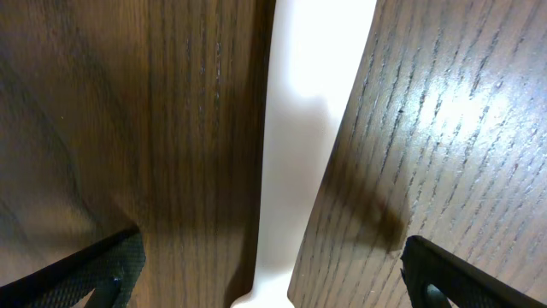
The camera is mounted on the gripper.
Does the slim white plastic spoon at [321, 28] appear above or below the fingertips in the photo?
above

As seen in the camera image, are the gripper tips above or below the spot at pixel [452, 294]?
above

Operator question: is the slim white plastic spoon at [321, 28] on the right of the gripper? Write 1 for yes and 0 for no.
1

